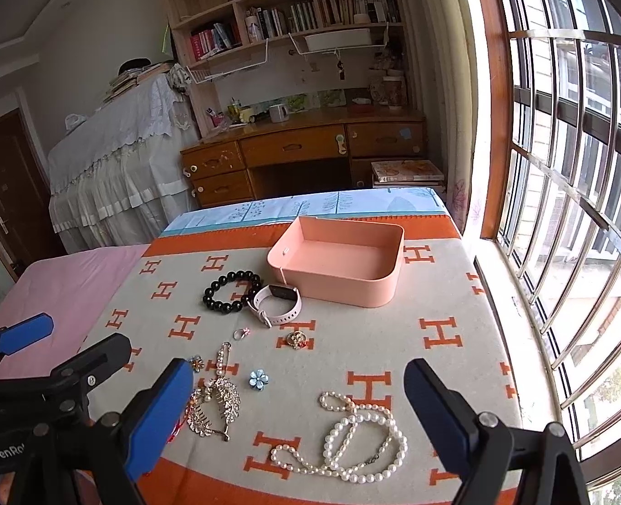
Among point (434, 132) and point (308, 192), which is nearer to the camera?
point (434, 132)

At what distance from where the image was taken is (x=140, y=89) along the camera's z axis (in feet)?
3.95

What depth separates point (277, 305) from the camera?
0.37 meters

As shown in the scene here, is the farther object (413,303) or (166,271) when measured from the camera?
(166,271)

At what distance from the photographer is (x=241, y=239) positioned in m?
0.54

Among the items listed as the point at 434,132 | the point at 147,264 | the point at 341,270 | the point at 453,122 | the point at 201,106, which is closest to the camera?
the point at 341,270

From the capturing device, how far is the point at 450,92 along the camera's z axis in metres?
0.63

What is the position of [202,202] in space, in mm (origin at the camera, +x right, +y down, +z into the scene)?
(-596, -288, 1453)

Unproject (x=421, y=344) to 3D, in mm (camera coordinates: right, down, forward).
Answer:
(126, 100, 284)

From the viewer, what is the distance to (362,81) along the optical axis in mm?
1389

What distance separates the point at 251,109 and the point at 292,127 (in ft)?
1.90

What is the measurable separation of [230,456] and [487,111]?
0.88 meters

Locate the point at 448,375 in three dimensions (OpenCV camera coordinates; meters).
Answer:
(0.146, 0.124, 0.244)

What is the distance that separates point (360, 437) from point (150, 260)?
1.799 ft

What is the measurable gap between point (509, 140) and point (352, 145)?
2.147ft

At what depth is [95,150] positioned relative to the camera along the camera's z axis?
1347mm

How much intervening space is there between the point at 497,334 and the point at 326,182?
4.665 ft

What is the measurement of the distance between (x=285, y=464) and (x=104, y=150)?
6.264ft

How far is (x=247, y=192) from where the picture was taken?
4.520ft

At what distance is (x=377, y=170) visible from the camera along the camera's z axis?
0.97 metres

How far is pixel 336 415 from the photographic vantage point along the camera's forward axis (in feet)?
0.77

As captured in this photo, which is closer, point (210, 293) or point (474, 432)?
point (474, 432)

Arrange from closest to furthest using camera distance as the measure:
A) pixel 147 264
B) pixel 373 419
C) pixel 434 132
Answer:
pixel 373 419
pixel 147 264
pixel 434 132
